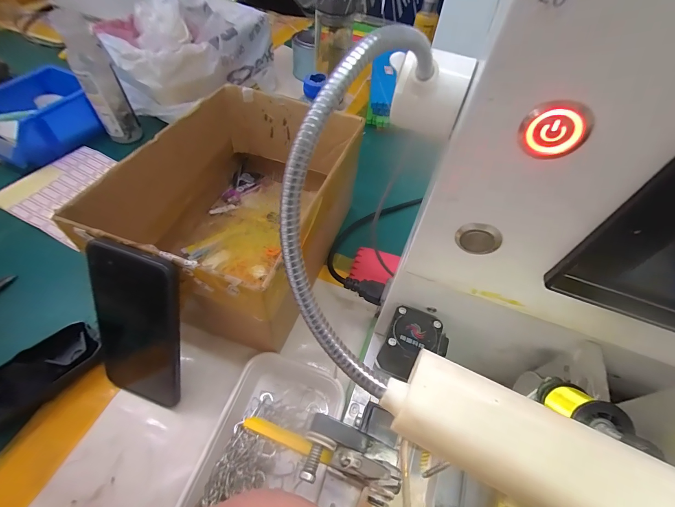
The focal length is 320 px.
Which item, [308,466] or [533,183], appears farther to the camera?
[308,466]

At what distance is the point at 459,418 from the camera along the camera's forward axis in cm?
8.2

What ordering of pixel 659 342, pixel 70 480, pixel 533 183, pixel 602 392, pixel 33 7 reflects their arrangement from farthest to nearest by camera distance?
pixel 33 7
pixel 70 480
pixel 602 392
pixel 659 342
pixel 533 183

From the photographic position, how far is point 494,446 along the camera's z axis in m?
0.080

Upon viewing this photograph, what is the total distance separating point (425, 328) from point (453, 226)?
5.21 inches

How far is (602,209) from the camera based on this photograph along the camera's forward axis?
0.123 metres

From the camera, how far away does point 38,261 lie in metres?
0.419

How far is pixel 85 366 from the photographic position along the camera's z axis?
310 millimetres

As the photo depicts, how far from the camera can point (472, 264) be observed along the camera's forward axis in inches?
6.75

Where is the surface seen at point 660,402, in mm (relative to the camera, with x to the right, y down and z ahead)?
(165, 76, 162)

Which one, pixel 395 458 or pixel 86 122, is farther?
pixel 86 122

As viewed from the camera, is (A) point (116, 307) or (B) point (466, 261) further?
(A) point (116, 307)

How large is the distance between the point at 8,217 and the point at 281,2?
1.106 metres

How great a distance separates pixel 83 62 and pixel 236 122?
0.259 metres

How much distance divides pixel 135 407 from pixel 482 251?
1.112ft

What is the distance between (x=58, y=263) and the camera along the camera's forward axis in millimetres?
429

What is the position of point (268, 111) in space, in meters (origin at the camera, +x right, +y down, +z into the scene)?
(-0.091, -0.188, 0.422)

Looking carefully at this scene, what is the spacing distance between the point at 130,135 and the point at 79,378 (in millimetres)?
445

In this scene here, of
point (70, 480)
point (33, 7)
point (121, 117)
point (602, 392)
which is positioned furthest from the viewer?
point (33, 7)

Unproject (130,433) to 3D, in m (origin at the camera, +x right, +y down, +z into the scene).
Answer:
(-0.189, 0.164, 0.291)

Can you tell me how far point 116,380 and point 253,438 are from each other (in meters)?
0.157

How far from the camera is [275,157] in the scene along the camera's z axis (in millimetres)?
462

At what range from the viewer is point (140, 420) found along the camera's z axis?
29.8cm
